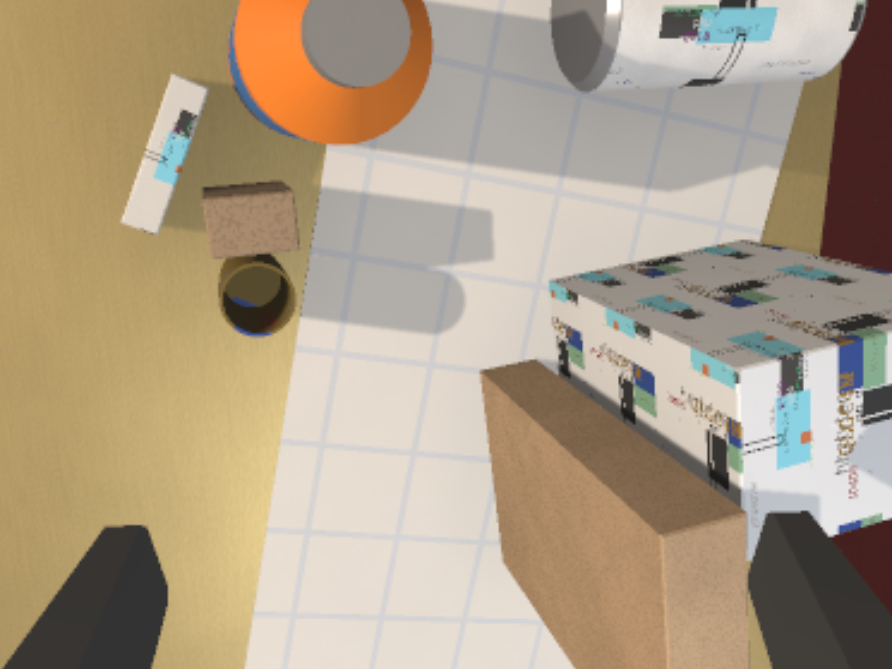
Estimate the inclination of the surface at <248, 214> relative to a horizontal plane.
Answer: 0 deg
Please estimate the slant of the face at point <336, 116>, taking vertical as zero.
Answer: 35 deg
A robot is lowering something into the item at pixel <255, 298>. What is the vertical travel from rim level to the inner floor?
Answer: 1.9 inches
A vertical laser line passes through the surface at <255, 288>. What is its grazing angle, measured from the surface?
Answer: 89 deg
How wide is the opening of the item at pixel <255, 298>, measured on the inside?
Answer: 1.1 inches
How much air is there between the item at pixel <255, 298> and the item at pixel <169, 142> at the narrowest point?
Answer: 1.2 inches
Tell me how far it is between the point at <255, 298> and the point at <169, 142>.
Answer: 3.2 inches
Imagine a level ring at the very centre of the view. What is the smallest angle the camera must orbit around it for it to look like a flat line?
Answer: 69 deg
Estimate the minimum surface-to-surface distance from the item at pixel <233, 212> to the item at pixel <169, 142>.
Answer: 0.4 inches
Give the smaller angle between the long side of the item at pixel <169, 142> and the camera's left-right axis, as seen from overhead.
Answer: 67 deg
